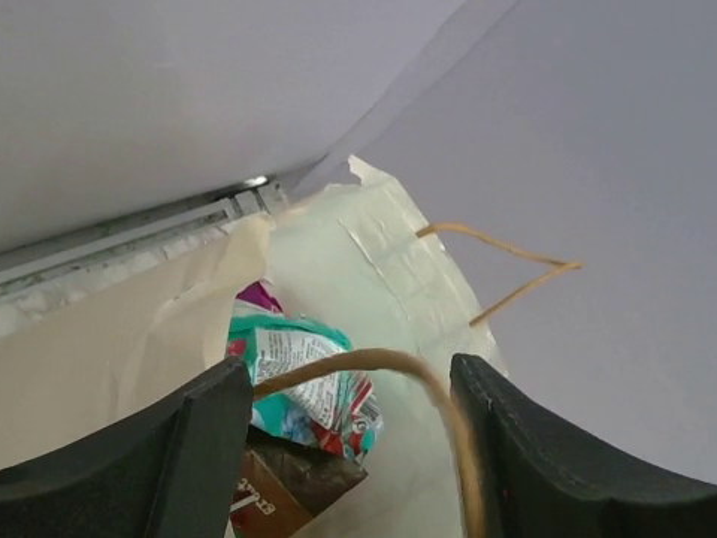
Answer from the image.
is point 193,114 more distant from the lens than point 109,96
Answer:
yes
camera to point 563,159 distance pls
Give it in mm.
Answer:
429 mm
What margin of depth does point 81,299 have over point 72,145? Give it in mm.
Answer:
137 mm
What's the camera's distance to point 244,239? Give it in mm.
Answer:
223 mm
What distance is point 681,287 from the camera at? Give it in mm.
Answer:
399 mm
